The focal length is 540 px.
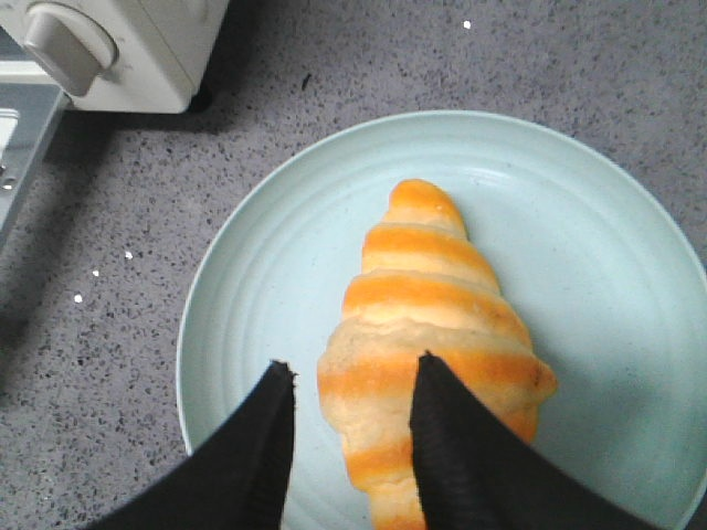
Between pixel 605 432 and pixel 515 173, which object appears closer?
pixel 605 432

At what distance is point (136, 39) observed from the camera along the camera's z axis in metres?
0.226

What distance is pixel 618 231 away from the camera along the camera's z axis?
22.0 cm

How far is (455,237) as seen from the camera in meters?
0.207

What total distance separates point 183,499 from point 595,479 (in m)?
0.168

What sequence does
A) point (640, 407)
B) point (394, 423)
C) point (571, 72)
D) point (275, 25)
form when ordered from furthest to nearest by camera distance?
point (275, 25) > point (571, 72) > point (640, 407) > point (394, 423)

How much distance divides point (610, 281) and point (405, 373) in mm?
101

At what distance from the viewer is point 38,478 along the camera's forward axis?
0.756 feet

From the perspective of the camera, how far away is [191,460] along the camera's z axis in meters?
0.077

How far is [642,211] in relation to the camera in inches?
8.33

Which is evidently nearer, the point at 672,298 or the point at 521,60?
the point at 672,298

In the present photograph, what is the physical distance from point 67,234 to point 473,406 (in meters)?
0.257

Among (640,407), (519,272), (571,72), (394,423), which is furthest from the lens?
(571,72)

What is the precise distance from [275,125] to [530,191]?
0.136 meters

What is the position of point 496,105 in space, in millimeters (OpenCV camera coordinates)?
(69, -73, 270)

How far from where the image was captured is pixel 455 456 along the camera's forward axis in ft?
0.259

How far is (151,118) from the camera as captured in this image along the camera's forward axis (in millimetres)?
307

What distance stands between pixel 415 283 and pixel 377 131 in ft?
0.300

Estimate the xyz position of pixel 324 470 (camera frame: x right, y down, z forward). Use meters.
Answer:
(-0.013, 0.084, 0.210)

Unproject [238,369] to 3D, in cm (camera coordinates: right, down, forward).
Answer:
(-5.0, 4.8, 22.6)

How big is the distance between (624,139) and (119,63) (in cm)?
22.9

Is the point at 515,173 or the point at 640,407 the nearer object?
the point at 640,407

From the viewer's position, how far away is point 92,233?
0.280 meters
